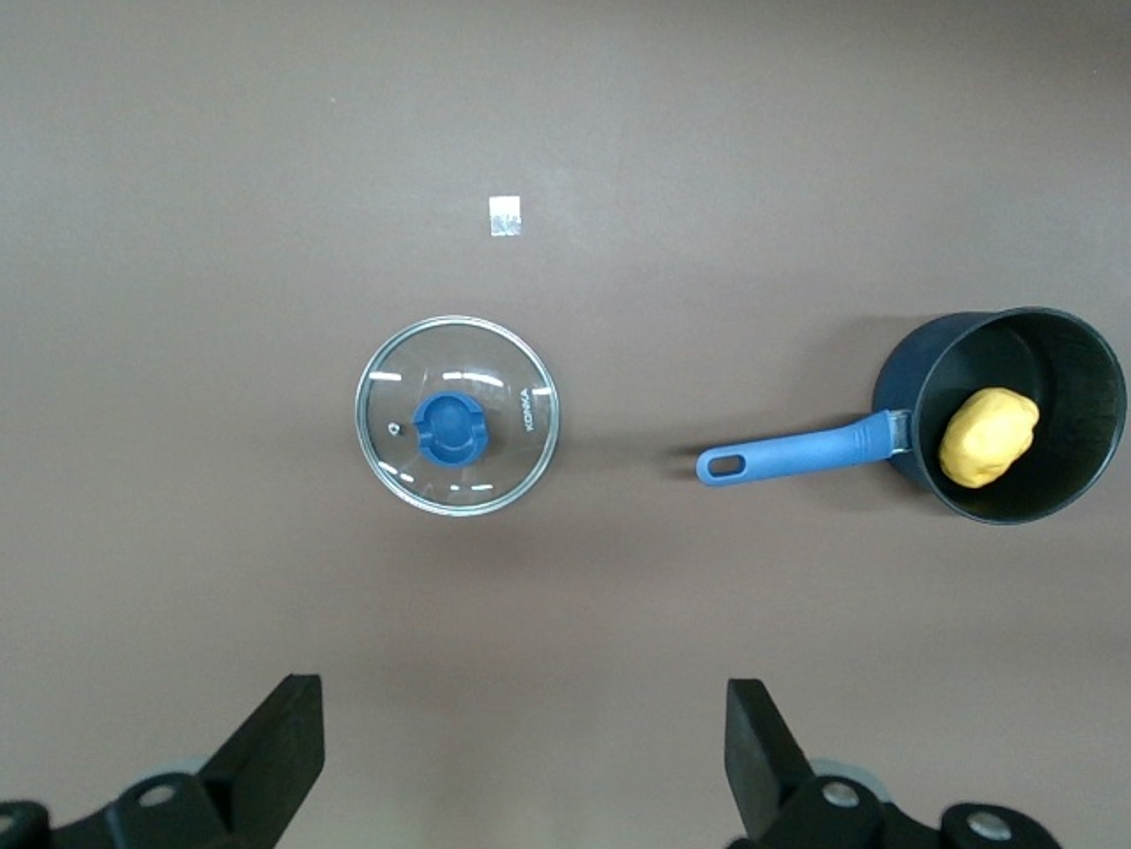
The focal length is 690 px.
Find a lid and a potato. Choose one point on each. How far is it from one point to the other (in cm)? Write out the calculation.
Lid: pixel (456, 439), depth ≈ 53.7 cm
Potato: pixel (988, 439), depth ≈ 54.7 cm
Gap in the image plane ≈ 42.6 cm
Depth gap = 54.7 - 53.7 = 1.0 cm
Total distance = √(gap in the image plane² + depth gap²) = √(42.6² + 1.0²) = 42.6 cm
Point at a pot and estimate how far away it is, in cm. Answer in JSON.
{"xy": [1045, 381], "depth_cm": 57.6}
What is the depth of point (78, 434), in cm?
57.7
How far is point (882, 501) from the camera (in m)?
0.617
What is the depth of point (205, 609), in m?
0.612
